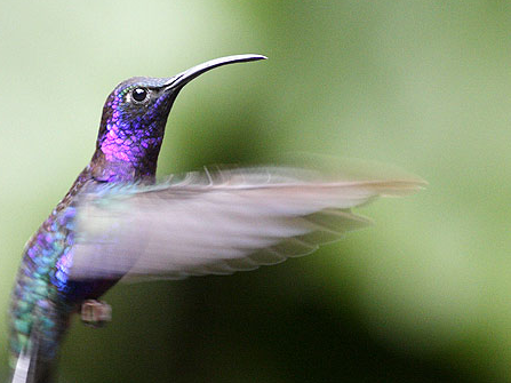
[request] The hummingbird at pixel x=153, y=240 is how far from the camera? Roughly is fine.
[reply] 0.30 meters
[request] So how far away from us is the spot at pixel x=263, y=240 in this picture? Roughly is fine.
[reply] 0.29 meters
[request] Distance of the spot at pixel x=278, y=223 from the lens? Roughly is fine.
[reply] 0.29 meters
